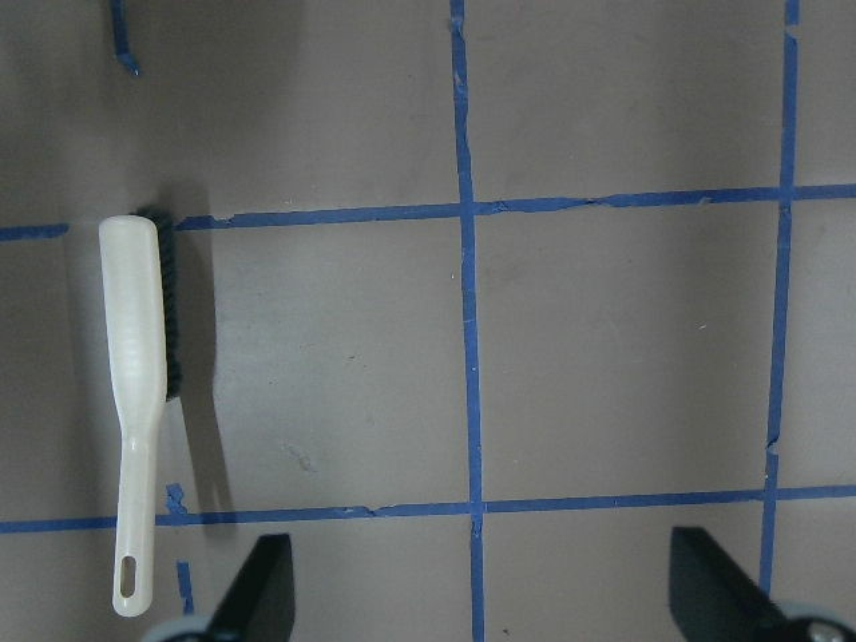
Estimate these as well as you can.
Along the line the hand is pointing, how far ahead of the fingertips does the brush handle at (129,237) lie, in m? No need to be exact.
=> About 0.27 m, forward only.
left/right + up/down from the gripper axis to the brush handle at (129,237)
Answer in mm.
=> It's 216 mm left and 85 mm up in the gripper's frame.
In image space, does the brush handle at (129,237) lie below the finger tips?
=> No.
